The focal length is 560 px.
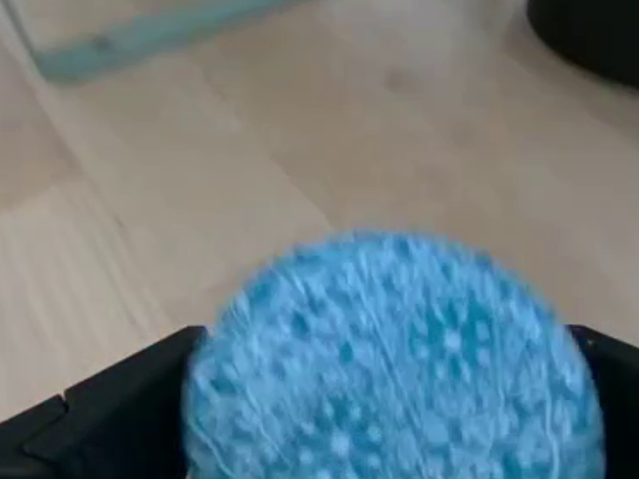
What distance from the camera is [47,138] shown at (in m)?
0.164

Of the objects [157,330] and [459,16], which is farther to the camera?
[459,16]

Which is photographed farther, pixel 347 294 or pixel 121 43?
pixel 121 43

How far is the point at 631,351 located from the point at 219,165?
0.371 ft

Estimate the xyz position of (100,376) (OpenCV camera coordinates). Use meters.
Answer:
(-0.032, 0.020, 0.081)

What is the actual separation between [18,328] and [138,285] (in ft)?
0.093

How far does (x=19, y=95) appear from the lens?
0.575 feet

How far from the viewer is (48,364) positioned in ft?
0.405

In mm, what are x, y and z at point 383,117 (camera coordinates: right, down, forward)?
(20, -38, 173)

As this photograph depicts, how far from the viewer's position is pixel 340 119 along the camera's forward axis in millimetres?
172

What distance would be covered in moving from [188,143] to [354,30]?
0.079m

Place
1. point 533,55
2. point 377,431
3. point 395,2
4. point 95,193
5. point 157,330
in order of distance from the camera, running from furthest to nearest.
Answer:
point 395,2 > point 533,55 > point 95,193 > point 157,330 > point 377,431

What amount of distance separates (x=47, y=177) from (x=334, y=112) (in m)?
0.085

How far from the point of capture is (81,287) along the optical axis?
0.135m

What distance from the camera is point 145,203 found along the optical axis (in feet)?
0.494

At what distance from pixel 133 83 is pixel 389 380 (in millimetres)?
140

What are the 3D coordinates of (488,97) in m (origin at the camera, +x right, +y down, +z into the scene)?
(0.055, -0.046, 0.179)

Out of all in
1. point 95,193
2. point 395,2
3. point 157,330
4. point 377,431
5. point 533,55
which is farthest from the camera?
point 395,2

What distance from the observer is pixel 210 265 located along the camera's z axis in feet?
0.458

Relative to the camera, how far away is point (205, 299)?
134mm

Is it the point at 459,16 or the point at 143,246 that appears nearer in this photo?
the point at 143,246

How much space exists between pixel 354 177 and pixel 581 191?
64mm

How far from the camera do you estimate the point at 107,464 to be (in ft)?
0.223
